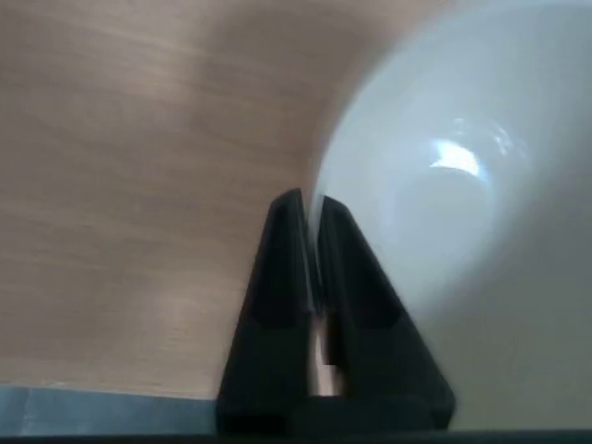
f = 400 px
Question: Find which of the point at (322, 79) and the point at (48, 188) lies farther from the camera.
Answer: point at (322, 79)

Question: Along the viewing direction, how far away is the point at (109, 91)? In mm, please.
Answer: 141

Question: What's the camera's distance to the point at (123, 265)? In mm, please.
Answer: 128

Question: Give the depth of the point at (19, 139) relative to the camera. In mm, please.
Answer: 128

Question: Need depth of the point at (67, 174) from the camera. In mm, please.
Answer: 129

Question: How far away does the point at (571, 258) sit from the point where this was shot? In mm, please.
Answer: 145

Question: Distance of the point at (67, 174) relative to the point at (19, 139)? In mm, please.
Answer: 19

